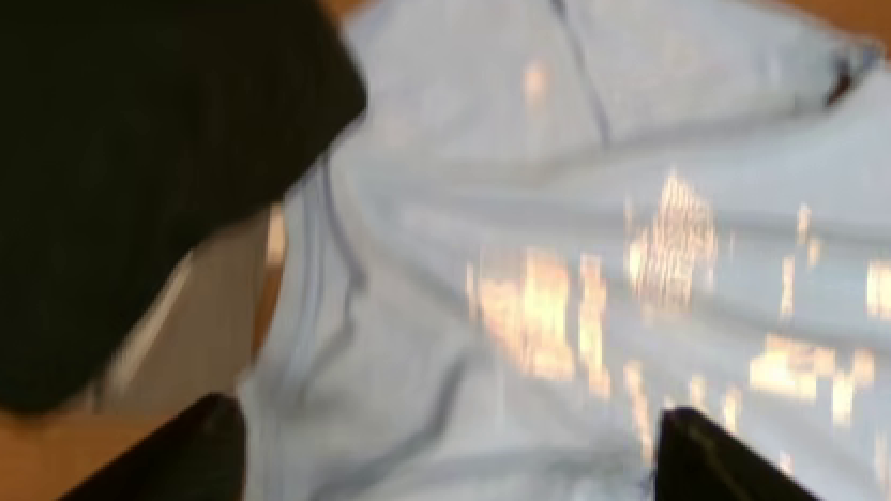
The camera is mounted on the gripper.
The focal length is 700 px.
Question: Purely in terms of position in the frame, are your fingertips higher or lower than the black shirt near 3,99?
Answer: lower

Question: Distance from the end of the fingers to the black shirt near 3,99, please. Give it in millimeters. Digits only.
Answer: 238

